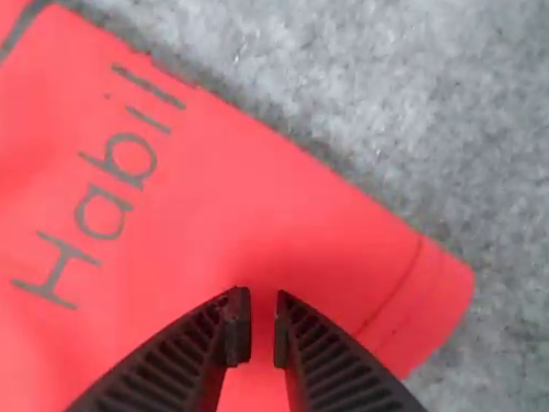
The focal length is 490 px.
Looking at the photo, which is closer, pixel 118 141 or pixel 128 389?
pixel 128 389

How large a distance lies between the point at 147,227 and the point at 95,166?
1.9 centimetres

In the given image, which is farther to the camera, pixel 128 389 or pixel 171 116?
pixel 171 116

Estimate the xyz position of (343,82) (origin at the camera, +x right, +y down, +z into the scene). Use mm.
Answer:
(17, -31, 125)

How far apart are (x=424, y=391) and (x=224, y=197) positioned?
8.1cm

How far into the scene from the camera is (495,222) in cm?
13.5

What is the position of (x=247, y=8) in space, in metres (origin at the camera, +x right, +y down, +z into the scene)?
(-0.007, -0.047, 0.121)

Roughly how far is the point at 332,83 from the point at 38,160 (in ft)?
0.238

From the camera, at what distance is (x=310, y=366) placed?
0.099m

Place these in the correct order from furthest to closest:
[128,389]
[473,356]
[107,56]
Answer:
[473,356] > [107,56] > [128,389]

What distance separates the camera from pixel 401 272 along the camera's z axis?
0.411ft

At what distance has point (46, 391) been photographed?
126 mm

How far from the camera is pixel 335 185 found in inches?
4.77

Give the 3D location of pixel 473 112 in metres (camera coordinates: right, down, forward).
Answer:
(0.052, -0.025, 0.130)

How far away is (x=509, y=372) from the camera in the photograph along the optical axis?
0.142m

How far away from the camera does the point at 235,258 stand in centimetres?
12.4

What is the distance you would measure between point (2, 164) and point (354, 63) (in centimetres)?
8.7

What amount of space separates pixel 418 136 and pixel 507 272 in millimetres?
47

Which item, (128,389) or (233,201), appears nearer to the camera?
(128,389)

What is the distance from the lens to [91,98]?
11.4 centimetres

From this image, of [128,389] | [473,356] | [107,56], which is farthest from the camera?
[473,356]

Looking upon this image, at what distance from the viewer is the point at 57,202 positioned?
0.119 m
